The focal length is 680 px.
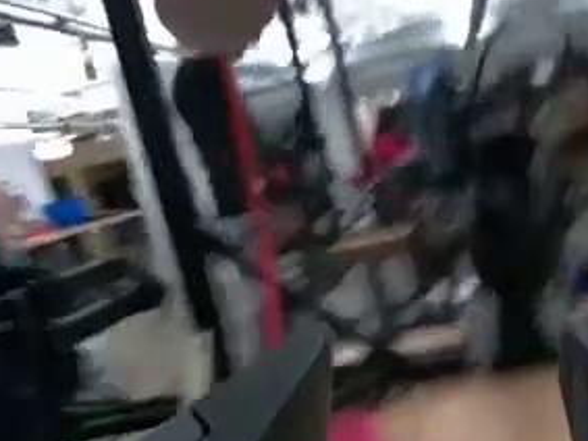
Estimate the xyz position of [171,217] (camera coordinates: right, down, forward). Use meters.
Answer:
(-0.139, -0.003, 0.818)

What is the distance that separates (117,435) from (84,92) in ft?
14.886

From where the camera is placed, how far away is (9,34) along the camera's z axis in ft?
16.065

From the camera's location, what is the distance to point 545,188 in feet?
2.085

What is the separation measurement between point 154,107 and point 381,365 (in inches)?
15.47

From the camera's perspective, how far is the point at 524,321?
700 millimetres

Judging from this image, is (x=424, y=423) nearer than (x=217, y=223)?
Yes

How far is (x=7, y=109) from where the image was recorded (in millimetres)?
4983

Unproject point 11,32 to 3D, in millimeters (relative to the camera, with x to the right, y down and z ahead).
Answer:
(-1874, -1265, 4894)

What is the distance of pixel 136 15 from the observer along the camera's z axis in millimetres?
765

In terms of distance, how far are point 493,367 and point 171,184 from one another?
420 mm

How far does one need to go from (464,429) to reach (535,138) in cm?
27.7

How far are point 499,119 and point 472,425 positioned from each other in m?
0.284

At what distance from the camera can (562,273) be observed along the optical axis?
71.4 centimetres

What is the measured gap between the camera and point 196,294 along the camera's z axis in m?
0.824

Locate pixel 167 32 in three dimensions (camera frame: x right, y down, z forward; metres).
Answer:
(-0.119, -0.182, 0.686)

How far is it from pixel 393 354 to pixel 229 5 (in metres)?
0.420

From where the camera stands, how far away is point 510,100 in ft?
2.026

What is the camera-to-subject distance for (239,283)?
0.837 meters
